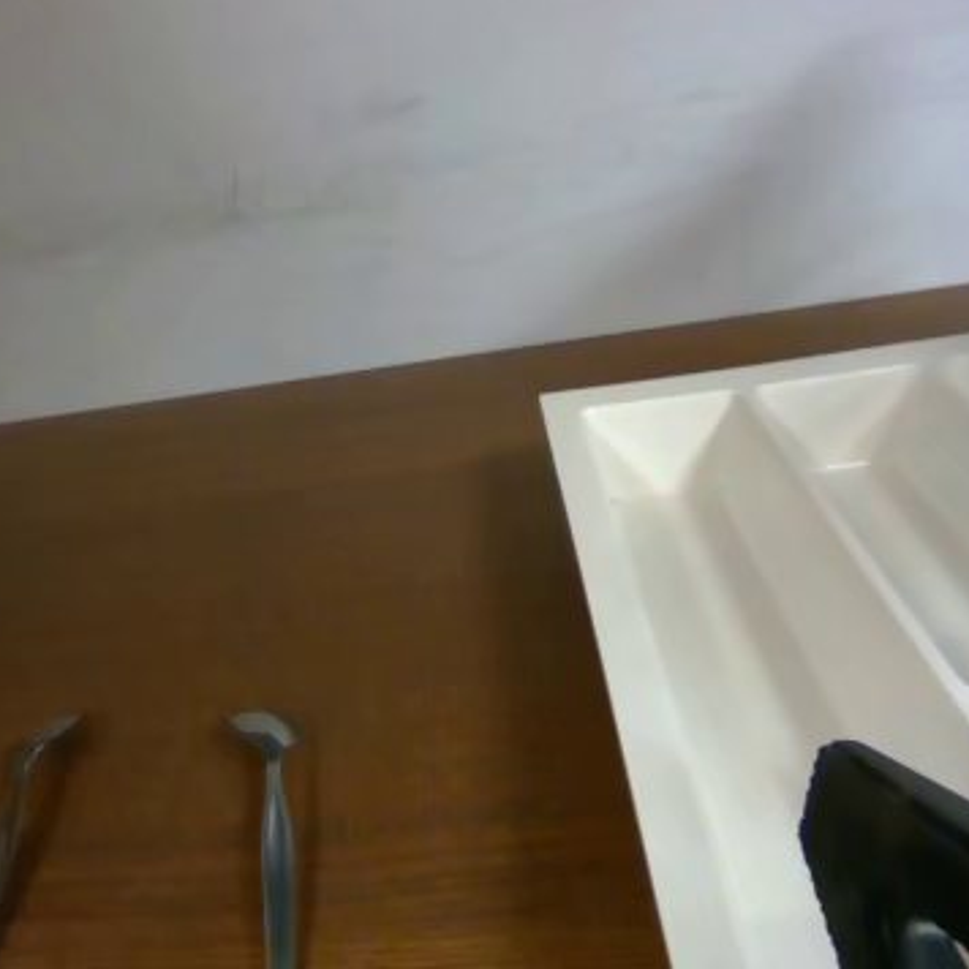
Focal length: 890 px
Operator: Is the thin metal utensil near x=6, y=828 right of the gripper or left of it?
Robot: left
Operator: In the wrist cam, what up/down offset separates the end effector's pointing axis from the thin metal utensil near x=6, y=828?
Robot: 17.8 cm down
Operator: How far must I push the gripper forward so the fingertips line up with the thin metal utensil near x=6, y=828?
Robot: 15.7 cm
